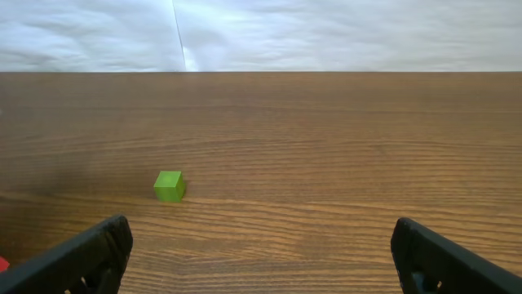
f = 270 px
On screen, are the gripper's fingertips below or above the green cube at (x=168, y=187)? below
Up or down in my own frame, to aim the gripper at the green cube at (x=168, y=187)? down
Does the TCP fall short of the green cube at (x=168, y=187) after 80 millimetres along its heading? yes
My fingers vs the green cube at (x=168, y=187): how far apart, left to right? 0.111 metres left
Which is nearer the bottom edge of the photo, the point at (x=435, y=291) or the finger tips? the point at (x=435, y=291)
